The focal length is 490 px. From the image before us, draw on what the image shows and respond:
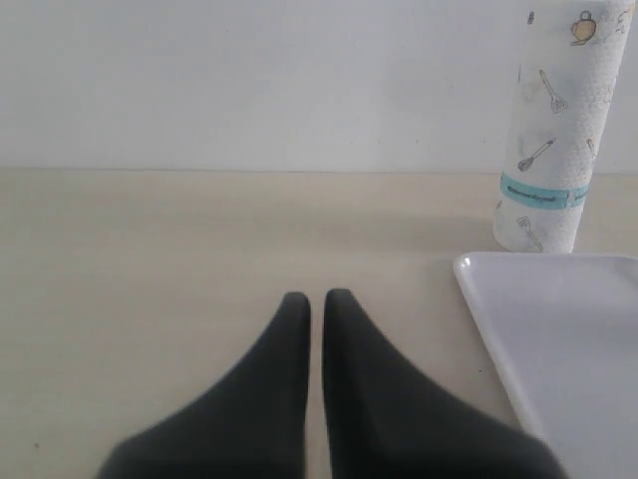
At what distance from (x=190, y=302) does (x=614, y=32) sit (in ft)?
1.379

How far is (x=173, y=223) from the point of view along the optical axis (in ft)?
1.871

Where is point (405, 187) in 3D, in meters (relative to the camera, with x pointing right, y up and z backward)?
(0.119, 0.040, -0.660)

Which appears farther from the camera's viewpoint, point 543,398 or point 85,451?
point 543,398

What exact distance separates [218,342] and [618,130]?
593mm

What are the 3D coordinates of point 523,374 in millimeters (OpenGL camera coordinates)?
(153, -116, -366)

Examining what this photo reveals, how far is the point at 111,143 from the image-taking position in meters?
0.690

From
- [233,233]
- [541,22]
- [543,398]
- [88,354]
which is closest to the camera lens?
[543,398]

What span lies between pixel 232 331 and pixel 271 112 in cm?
34.6

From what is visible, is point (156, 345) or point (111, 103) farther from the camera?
point (111, 103)

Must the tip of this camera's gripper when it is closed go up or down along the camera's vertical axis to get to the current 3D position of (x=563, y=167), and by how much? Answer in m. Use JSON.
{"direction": "up", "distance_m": 0.078}

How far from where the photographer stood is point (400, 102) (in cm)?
65.0

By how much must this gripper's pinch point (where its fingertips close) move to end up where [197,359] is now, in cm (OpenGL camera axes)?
(-9.3, -7.8, -26.0)

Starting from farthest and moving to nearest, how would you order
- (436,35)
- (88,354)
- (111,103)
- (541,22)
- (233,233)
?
(111,103) → (436,35) → (233,233) → (541,22) → (88,354)

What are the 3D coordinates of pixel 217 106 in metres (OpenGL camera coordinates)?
(-0.133, 0.148, -0.659)

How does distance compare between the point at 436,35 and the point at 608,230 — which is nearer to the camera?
the point at 608,230

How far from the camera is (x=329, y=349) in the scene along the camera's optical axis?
0.332 ft

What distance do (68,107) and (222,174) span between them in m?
0.220

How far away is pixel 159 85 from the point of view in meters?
0.646

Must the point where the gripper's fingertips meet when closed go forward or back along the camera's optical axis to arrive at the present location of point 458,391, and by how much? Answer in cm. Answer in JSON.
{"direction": "forward", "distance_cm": 23.3}

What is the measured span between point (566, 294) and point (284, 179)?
1.242ft

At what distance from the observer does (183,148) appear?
0.691 metres

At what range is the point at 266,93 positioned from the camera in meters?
0.648

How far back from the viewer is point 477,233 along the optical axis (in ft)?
1.812

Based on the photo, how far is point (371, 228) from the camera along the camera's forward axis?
561 mm

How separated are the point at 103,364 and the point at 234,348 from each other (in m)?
0.098

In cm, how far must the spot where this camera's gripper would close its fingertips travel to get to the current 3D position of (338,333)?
2.8
